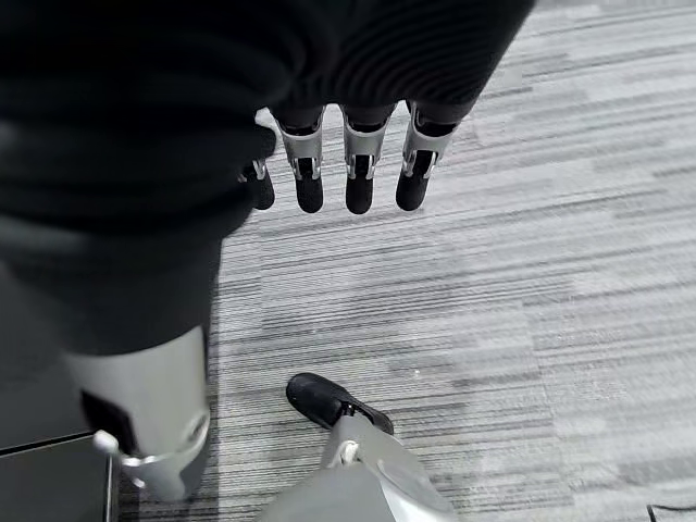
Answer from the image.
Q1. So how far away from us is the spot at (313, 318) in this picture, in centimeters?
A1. around 62.3 centimeters

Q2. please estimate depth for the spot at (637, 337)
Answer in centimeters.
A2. around 53.7 centimeters

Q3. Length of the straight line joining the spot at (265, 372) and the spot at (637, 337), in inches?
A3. around 23.7 inches

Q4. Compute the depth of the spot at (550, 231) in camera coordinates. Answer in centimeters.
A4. around 60.3 centimeters

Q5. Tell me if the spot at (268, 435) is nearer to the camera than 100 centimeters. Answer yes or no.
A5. yes

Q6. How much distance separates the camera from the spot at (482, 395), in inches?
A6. around 21.5 inches

